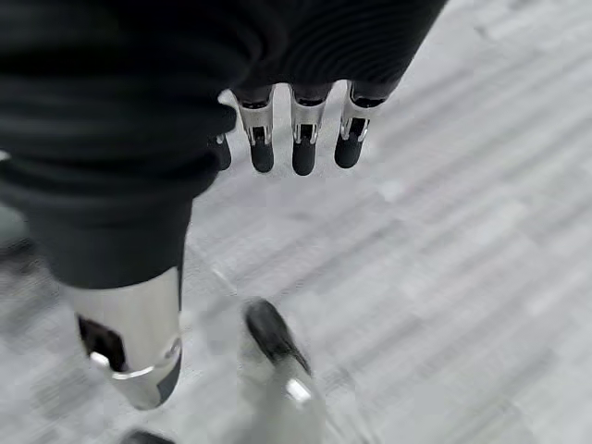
camera range to the spot at pixel <414, 238>: 0.630 m.
lens-to-spot at pixel <506, 158> distance: 0.663 m.
point-to-point distance the spot at pixel <414, 238>–the spot at pixel <577, 155>: 0.452 m.
the spot at pixel <585, 146> observed depth: 0.681 m.
the spot at pixel <319, 236> range from camera: 0.619 m.
